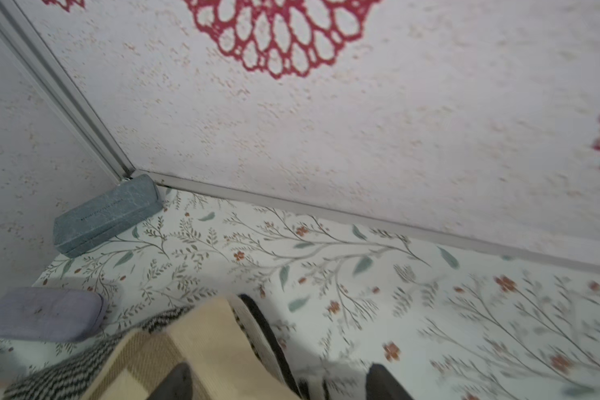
What is the camera-frame offset (left/right, up/down, forward/back) of the lavender case at (33, 314) relative to the blue-grey case at (117, 210)? Give it in inches. A rough figure will do. Count right and down and forward as positive. -2, +5, -4
Does the blue-grey case at (117, 210) come in wider than 4 in? Return a boolean. false
